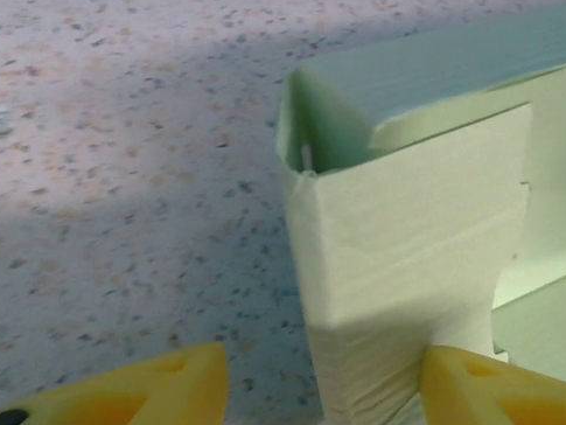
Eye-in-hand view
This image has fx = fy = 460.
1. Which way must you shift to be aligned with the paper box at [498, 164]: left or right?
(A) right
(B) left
(A) right
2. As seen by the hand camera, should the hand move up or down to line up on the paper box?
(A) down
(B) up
(B) up
